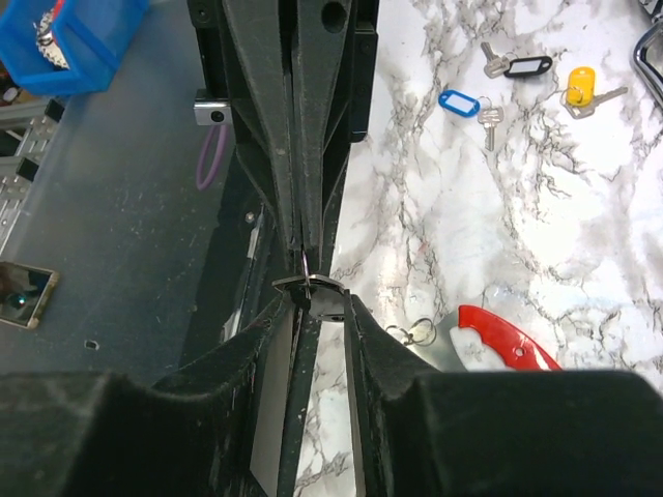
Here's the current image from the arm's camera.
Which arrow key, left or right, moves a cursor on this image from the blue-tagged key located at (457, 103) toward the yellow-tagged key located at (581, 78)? right
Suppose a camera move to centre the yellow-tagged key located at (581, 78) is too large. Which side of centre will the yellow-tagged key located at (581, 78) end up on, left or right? left
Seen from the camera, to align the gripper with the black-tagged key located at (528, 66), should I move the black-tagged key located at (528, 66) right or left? left
